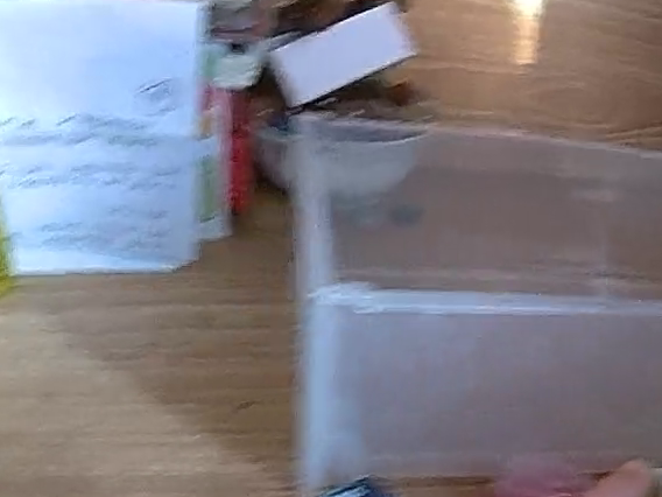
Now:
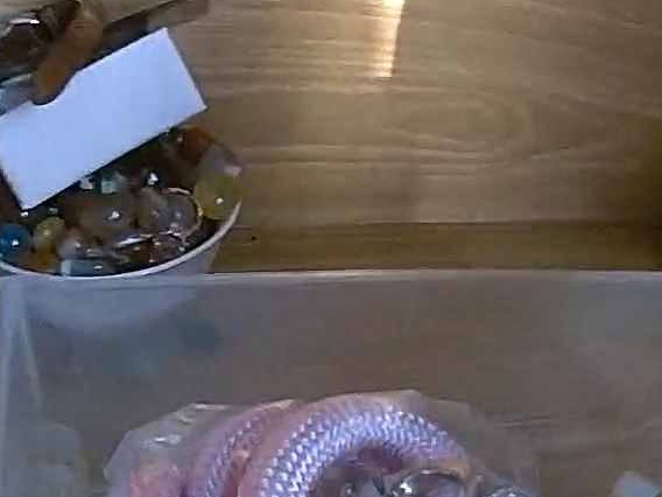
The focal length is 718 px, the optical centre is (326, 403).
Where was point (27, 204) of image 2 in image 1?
[296, 103]
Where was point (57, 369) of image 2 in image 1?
[323, 180]
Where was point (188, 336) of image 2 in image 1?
[408, 164]
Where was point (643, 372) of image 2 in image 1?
out of view
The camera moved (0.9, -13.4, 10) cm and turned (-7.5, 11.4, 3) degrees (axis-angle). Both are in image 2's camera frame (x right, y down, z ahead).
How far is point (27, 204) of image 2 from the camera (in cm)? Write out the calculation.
In image 1: (296, 103)
Lens distortion: too large to triangulate
Depth by eye ~ 22.4 cm
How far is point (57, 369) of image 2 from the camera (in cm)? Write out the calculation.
In image 1: (323, 180)
Lens distortion: too large to triangulate
Depth by eye ~ 20.2 cm
